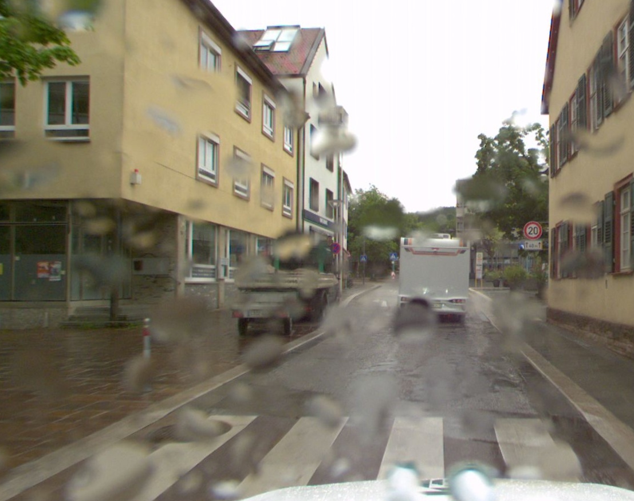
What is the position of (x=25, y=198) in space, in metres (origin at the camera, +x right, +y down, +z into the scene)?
(-7.36, -1.30, 16.73)

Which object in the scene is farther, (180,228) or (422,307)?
(180,228)

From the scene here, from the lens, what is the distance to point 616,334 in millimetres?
9107

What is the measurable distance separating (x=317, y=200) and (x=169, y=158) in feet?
55.6

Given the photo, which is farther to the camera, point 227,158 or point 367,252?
point 367,252

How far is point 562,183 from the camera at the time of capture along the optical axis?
14.5 metres

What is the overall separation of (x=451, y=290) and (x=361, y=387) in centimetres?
1009

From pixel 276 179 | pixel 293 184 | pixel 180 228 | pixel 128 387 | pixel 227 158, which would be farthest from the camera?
pixel 293 184

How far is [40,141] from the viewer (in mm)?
16829

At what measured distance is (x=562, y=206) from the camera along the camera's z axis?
1463 cm

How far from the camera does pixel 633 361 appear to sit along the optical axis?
7.98 m

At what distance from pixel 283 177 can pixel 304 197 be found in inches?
135

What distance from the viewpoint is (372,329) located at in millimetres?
14782

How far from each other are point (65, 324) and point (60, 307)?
1.99ft

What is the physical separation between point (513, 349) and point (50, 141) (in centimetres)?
1316

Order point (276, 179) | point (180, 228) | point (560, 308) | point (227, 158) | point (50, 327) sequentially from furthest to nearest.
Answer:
1. point (276, 179)
2. point (227, 158)
3. point (180, 228)
4. point (50, 327)
5. point (560, 308)

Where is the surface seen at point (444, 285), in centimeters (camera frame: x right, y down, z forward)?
(402, 109, 1672)

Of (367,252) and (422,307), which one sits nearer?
(422,307)

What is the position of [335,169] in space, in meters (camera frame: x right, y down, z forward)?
(1.67, -5.53, 39.29)

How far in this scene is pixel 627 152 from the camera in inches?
350

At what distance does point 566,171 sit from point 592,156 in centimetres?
271

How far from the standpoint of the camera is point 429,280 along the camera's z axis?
16810 mm

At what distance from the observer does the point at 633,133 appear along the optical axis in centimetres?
865
